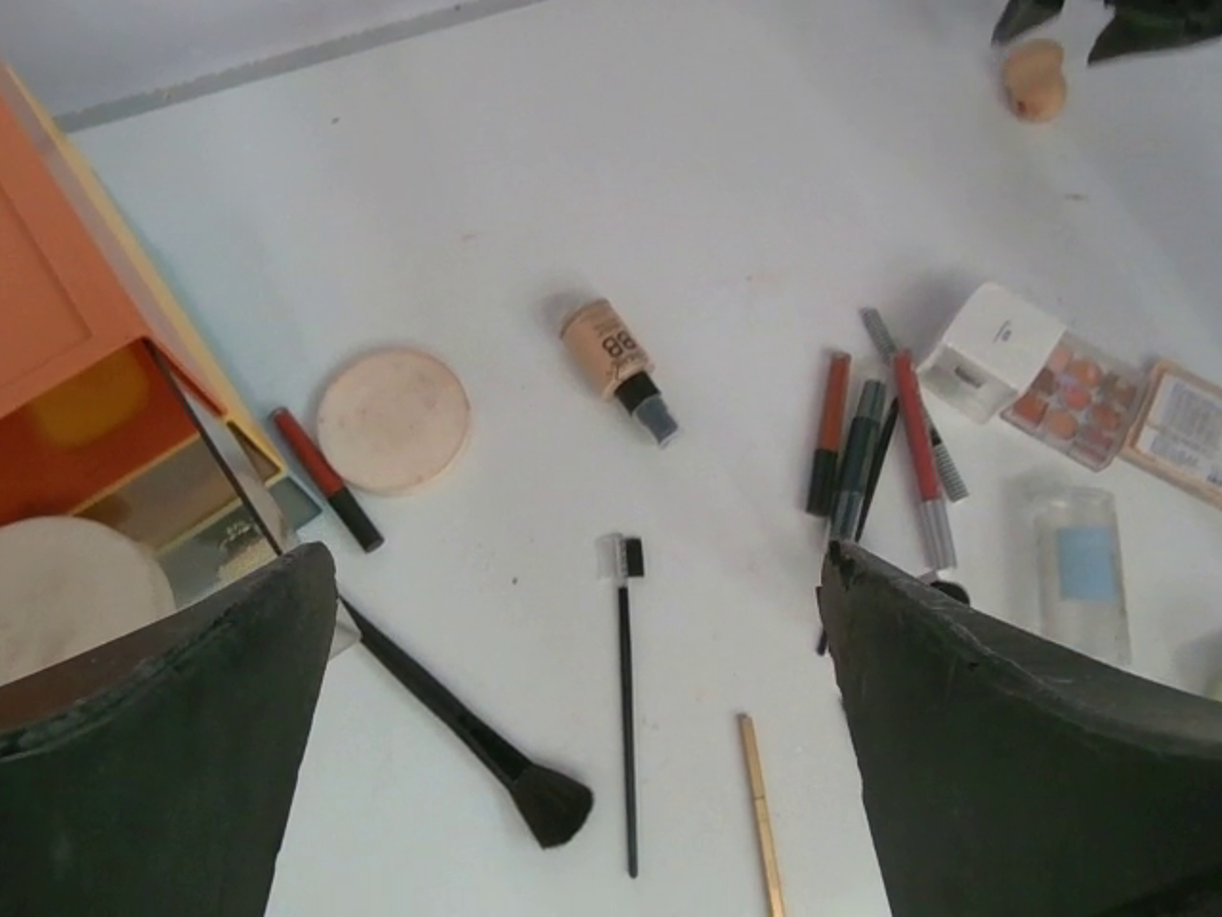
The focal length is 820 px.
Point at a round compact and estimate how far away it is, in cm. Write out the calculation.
Location: (392, 415)
Opposite edges: (330, 463), (457, 379)
Size in pixels = √((457 − 330)² + (463 − 379)²) = 152 px
Actual size ≈ 8.8 cm
Depth = focal length × actual size / size in pixels = 820 × 8.8 / 152 = 47.5 cm
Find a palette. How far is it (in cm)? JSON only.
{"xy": [1077, 405], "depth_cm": 49.2}
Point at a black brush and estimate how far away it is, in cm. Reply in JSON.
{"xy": [548, 793], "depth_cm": 41.4}
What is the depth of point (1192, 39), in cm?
47.8
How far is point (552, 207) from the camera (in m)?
0.544
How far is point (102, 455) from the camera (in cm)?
32.5
